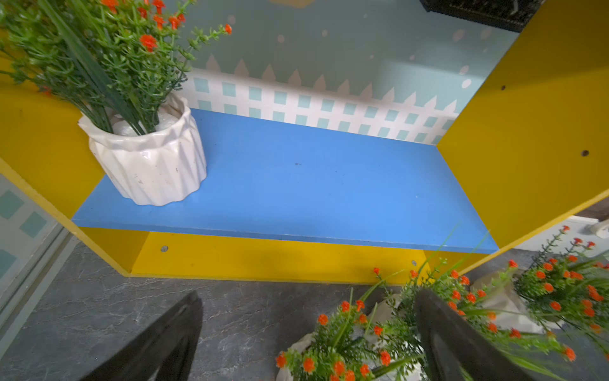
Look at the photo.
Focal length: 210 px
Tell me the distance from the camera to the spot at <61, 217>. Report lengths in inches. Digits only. 7.8
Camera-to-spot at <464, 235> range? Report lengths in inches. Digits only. 11.1
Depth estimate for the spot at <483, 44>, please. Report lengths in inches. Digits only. 18.4
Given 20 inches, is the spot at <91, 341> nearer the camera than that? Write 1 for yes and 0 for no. 1
